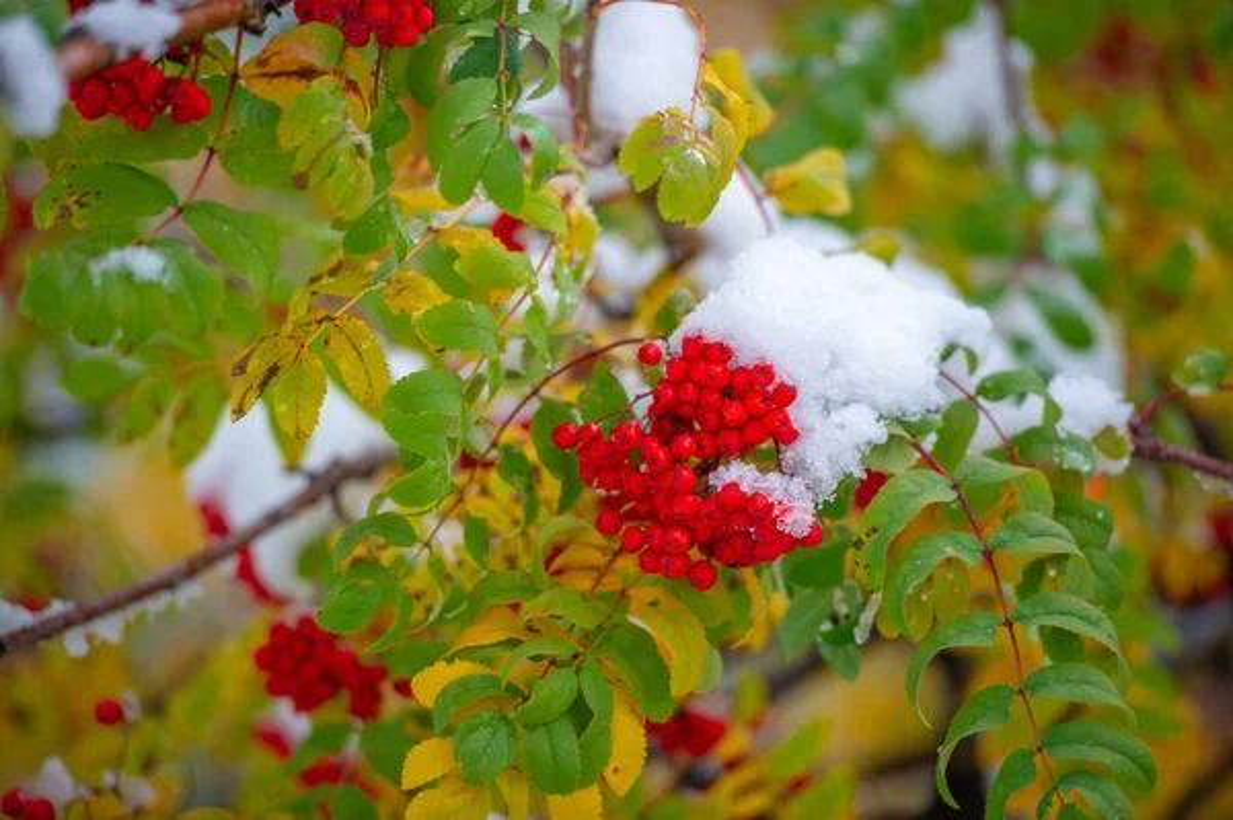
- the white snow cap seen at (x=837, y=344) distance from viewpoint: 52.0 centimetres
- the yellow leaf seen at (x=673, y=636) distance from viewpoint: 49.7 centimetres
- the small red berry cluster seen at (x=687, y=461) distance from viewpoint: 49.9 centimetres
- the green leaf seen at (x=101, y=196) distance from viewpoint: 50.5 centimetres
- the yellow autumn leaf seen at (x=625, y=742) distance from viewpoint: 49.4 centimetres
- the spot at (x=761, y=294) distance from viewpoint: 51.2 centimetres
